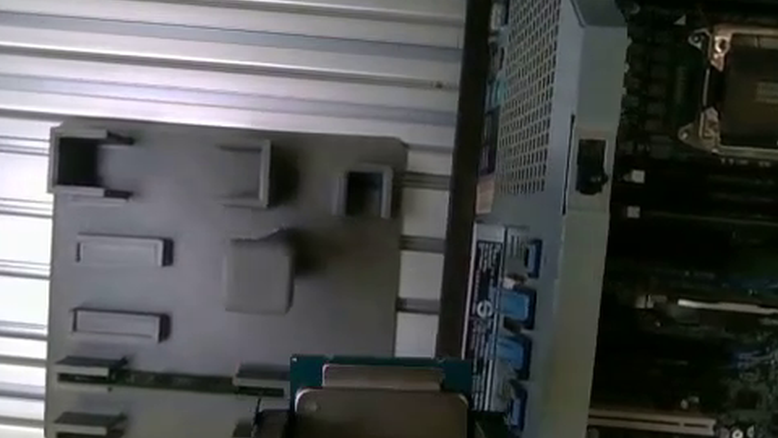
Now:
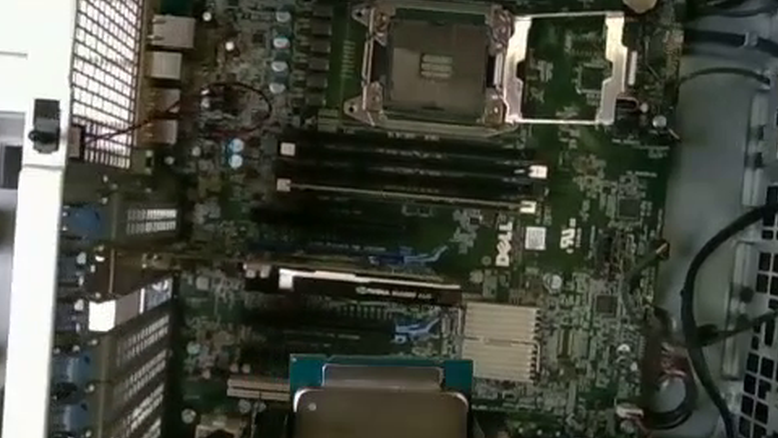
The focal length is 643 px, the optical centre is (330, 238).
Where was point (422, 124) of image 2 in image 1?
[756, 150]
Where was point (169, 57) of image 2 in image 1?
hidden
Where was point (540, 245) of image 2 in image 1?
out of view
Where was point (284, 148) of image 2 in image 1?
[634, 175]
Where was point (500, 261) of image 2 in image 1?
out of view
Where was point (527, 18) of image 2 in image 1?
out of view
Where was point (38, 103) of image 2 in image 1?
[582, 145]
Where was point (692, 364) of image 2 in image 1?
out of view
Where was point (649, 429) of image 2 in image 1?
out of view
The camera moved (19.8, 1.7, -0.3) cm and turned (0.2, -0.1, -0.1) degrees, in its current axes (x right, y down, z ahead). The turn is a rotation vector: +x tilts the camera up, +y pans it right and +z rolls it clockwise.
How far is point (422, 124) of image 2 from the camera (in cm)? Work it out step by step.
In image 1: (756, 150)
Lens distortion: small
Corrected for the turn = (756, 150) rotated by (-0.2, 0.1, 0.1) degrees = (758, 153)
Disparity in x = 758 - 422 = 336 px
Pixels from centre = 758 - 330 = 428 px
Depth = (focal length * move right - pixels from centre * move ahead) / disparity = (643 * 19.8 - 428 * (-0.3)) / 336 = (12731.4 - (-128.4)) / 336 = 12859.8 / 336 = 38.3 cm
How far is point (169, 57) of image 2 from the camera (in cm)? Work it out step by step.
In image 1: hidden, so can't triangulate
Depth by eye ~ 35.0 cm
